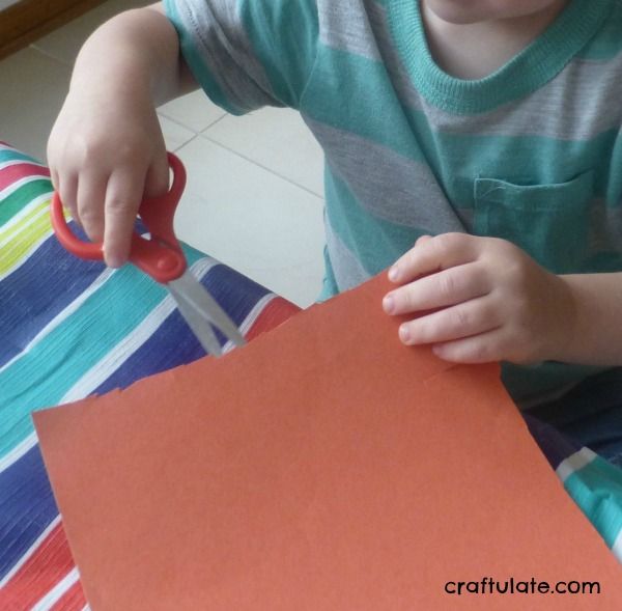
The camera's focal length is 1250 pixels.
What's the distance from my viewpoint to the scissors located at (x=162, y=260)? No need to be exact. 59 cm.
